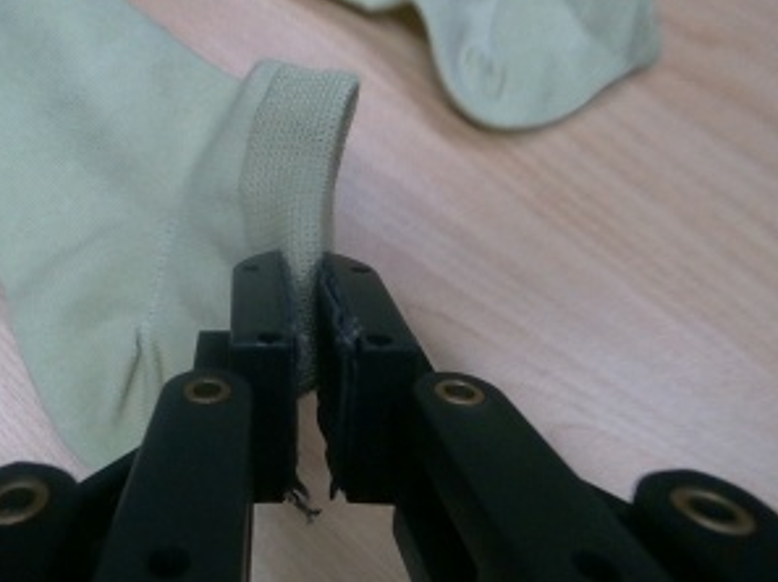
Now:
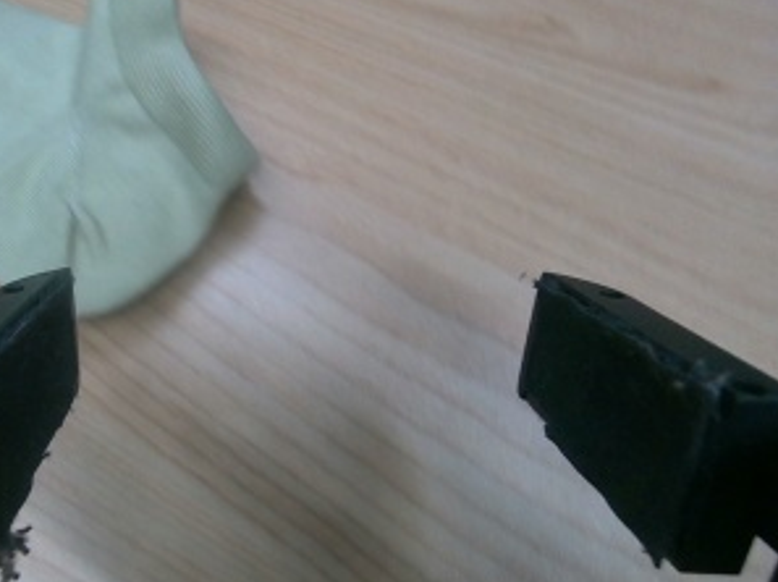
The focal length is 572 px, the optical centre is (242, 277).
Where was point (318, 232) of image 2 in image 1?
[710, 92]
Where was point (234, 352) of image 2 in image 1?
[637, 181]
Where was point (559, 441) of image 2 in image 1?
on the gripper
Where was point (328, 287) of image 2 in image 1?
[720, 139]
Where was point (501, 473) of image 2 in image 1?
out of view
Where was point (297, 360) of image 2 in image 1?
[693, 194]
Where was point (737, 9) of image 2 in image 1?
out of view
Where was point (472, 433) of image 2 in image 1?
out of view
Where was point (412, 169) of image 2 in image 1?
out of view
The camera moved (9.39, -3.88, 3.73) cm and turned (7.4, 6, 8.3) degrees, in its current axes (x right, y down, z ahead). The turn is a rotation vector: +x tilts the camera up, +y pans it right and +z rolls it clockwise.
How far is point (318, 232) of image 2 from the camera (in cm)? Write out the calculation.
In image 1: (710, 92)
Lens distortion: small
With the camera's turn undone = (710, 92) rotated by (-7.4, -6, -8.3) degrees = (581, 127)
Parallax in x = 581 - 318 = 263 px
Pixels from centre = 581 - 242 = 339 px
Depth = (focal length · move right - pixels from centre · move ahead) / parallax = (572 · 9.39 - 339 · 3.73) / 263 = (5371.08 - 1264.47) / 263 = 4106.61 / 263 = 15.6 cm
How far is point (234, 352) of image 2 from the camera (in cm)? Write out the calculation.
In image 1: (637, 181)
Lens distortion: small
With the camera's turn undone = (637, 181) rotated by (-7.4, -6, -8.3) degrees = (537, 212)
Parallax in x = 537 - 234 = 303 px
Pixels from centre = 537 - 242 = 295 px
Depth = (focal length · move right - pixels from centre · move ahead) / parallax = (572 · 9.39 - 295 · 3.73) / 303 = (5371.08 - 1100.35) / 303 = 4270.73 / 303 = 14.1 cm
